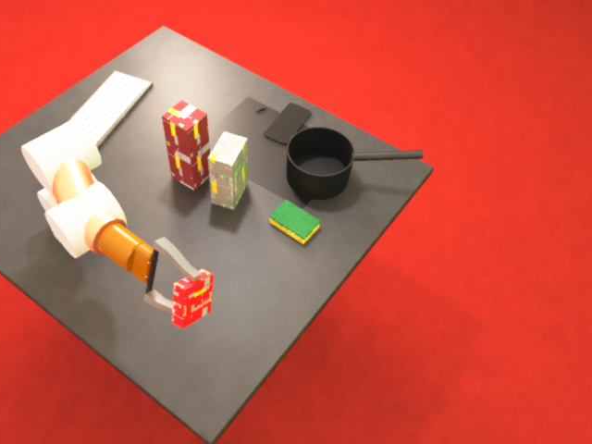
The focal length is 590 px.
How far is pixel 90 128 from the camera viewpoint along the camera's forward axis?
5.227 feet

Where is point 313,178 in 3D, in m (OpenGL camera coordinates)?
(0.042, 0.105, -1.445)

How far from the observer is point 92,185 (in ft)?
3.777

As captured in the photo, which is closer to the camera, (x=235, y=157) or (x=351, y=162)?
(x=235, y=157)

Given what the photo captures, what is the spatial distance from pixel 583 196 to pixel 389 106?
875 millimetres

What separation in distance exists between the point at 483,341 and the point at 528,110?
1.220 meters

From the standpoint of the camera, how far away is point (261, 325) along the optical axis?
1290mm

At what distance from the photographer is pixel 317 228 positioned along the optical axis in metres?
1.453

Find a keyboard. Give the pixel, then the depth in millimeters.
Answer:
(110,105), 1653 millimeters

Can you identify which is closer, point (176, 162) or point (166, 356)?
point (166, 356)

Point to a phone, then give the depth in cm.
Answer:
(287, 123), 165.9 cm

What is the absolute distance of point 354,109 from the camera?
8.654ft

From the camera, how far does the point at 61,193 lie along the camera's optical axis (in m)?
1.131

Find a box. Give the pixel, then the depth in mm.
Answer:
(187, 143), 1373 mm

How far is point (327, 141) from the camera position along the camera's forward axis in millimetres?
1565

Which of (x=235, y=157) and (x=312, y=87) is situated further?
(x=312, y=87)

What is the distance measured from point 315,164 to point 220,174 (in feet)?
1.001

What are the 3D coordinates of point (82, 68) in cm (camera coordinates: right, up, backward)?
(-98.5, 70.8, -270.0)

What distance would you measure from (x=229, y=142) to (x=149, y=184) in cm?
26.9

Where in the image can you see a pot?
[327, 159]

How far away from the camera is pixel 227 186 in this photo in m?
1.409
